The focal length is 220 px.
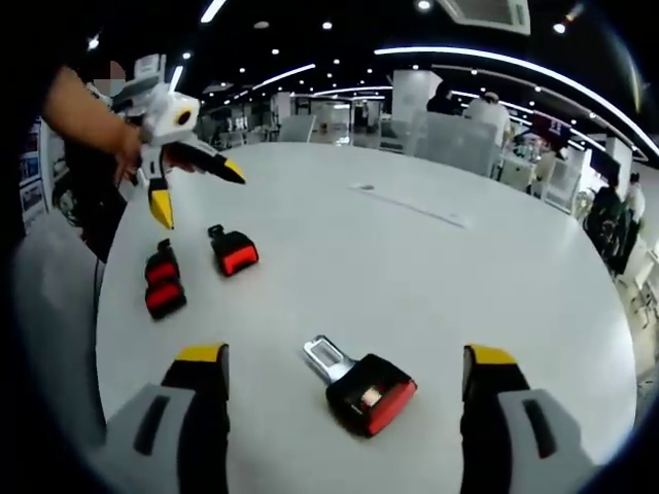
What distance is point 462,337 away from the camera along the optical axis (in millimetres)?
187

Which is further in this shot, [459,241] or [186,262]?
[459,241]

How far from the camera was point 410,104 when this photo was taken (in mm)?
3656

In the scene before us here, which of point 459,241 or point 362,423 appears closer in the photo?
point 362,423

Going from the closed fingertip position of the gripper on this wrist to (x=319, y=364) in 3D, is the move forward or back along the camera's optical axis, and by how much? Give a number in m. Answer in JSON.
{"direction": "forward", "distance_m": 0.036}

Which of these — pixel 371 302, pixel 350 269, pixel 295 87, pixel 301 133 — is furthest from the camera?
pixel 295 87

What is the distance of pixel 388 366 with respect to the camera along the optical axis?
0.449 feet

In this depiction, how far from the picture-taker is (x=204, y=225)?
1.265 feet

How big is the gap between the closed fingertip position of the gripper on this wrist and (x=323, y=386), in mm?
57

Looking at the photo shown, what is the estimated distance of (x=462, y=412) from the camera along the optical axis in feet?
0.399

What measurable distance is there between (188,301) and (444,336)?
295 millimetres

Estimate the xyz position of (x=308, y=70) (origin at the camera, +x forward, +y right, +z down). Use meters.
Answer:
(4.449, -0.757, -5.064)

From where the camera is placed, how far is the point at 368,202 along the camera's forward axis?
47.2cm

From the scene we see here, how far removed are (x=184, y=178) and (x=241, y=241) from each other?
0.848m

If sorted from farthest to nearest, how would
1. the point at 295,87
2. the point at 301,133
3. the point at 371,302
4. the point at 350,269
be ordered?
the point at 295,87, the point at 301,133, the point at 350,269, the point at 371,302

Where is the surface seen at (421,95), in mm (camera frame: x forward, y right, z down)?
(3385, 1783, -3264)

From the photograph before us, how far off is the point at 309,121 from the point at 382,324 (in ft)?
5.405

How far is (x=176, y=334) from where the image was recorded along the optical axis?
17.9 centimetres

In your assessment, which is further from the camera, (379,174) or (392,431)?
(379,174)

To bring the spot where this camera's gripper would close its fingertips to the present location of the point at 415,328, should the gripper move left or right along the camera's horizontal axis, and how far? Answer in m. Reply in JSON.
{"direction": "right", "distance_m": 0.077}

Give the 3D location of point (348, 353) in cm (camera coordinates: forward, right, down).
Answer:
(18.1, 1.2, 9.1)

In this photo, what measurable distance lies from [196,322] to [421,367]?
235 millimetres

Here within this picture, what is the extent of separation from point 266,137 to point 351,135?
237.4 cm

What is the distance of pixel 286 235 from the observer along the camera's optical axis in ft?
1.154

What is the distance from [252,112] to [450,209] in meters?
6.834

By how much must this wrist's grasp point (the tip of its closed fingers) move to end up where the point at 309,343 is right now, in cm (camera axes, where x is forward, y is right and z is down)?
(5.5, -2.7, 1.9)

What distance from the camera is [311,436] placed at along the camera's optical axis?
0.116 m
